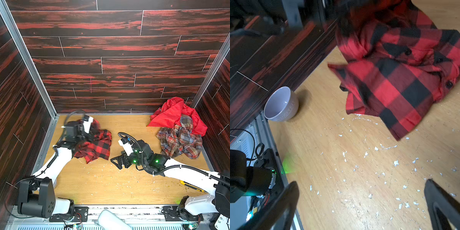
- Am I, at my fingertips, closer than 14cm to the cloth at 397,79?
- no
